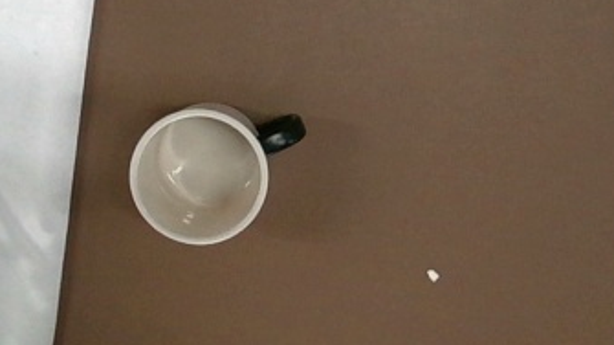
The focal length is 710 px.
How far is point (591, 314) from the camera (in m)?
0.588
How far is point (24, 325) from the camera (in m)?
0.586
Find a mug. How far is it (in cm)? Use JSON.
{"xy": [198, 162], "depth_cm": 56.8}
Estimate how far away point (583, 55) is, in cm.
56.1
